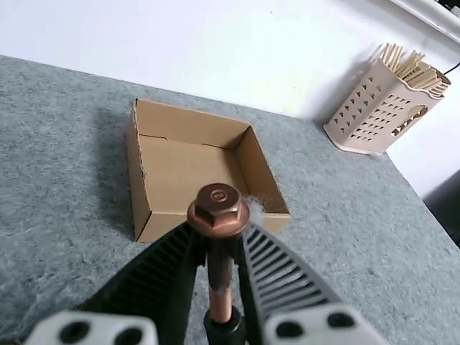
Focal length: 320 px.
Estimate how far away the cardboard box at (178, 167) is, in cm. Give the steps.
Real span ≈ 16.1 cm
Endpoints: (129, 171), (265, 160)
Span in the image = √((265 − 129)² + (171 − 160)²) = 136 px
Distance from the camera = focal length × real span ÷ span in the image = 320 × 16.1 ÷ 136 = 37.9 cm
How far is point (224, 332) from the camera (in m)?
0.14
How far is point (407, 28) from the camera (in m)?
0.53
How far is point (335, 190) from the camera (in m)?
0.51
